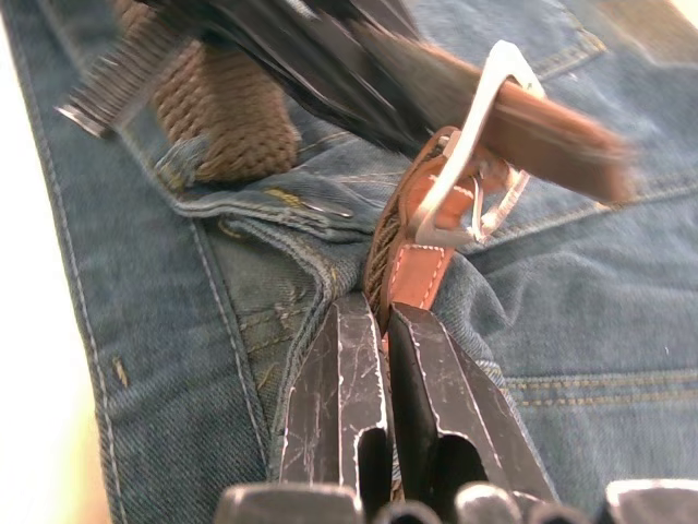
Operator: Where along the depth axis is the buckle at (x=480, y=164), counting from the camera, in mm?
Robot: 93 mm
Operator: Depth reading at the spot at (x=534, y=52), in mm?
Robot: 219 mm
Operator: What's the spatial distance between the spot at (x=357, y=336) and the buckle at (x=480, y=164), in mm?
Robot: 47 mm
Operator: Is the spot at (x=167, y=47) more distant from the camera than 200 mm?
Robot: No
